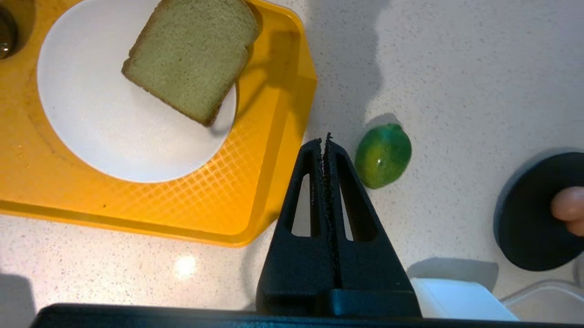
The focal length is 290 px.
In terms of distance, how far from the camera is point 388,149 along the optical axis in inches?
13.23

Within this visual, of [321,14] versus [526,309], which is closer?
[321,14]

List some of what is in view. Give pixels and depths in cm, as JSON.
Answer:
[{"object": "white box", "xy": [456, 298], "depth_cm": 39.6}, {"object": "lime", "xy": [383, 156], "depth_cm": 33.8}, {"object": "egg", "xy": [568, 210], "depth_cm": 41.9}]

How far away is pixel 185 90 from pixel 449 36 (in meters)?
0.33

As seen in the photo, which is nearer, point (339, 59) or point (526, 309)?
point (339, 59)

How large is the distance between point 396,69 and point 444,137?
0.12 meters

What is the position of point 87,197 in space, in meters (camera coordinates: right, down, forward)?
(-0.245, 0.040, 0.355)

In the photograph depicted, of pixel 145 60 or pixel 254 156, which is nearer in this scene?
pixel 145 60

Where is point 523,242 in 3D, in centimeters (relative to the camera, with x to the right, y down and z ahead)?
(37.1, 12.4, 46.1)

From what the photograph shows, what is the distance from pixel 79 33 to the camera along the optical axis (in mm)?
293

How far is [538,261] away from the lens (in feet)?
1.57

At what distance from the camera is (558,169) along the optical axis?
17.23 inches

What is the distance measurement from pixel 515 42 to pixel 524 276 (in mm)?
383

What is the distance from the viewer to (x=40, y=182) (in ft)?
1.12

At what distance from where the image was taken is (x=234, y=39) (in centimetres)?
30.5

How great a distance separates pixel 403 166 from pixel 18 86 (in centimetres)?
43.5

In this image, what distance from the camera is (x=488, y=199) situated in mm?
441

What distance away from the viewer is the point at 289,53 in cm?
34.9
